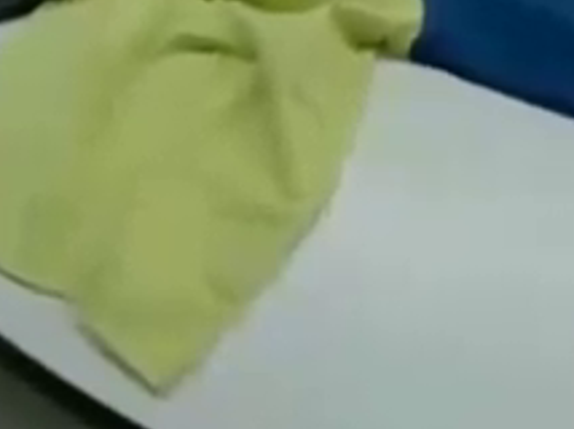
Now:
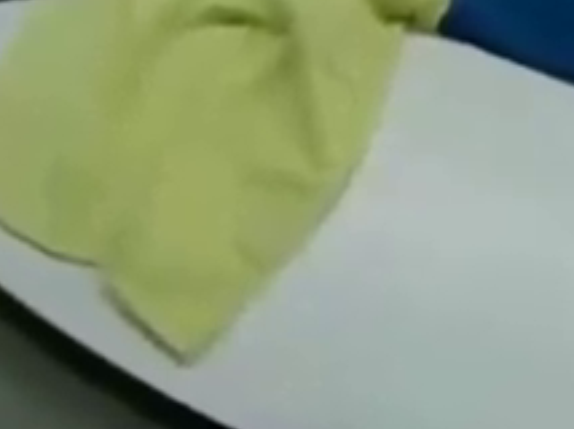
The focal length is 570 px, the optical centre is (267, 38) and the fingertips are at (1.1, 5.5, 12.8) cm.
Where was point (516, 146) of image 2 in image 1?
[490, 172]
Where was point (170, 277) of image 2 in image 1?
[143, 310]
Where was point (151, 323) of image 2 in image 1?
[125, 356]
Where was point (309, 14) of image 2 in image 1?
[278, 41]
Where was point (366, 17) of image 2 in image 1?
[336, 43]
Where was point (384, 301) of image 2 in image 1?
[358, 332]
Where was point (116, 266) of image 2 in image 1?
[89, 300]
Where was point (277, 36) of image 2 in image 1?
[247, 63]
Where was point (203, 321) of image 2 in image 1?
[176, 354]
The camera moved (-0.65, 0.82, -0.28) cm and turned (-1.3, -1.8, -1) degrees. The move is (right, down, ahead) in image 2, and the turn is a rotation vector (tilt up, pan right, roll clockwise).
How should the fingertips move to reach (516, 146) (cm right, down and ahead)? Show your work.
Match in image 1: (490, 172)
Lens distortion: too large to triangulate
Depth ≈ 23.7 cm
Right of the camera ≈ 11.3 cm
Down from the camera ≈ 4.9 cm
From the fingertips = (right, down, depth) - fingertips = (11.3, 4.9, 23.7) - (1.1, 5.5, 12.8) = (10.2, -0.6, 10.9) cm
Between the fingers? no
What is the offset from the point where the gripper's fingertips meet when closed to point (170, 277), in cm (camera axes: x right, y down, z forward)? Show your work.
Match in image 1: (143, 310)
Lens distortion: too large to triangulate
Depth ≈ 23.4 cm
Right of the camera ≈ -4.3 cm
Down from the camera ≈ 10.6 cm
From the fingertips = (right, down, depth) - fingertips = (-4.3, 10.6, 23.4) - (1.1, 5.5, 12.8) = (-5.4, 5.1, 10.6) cm
Between the fingers? no
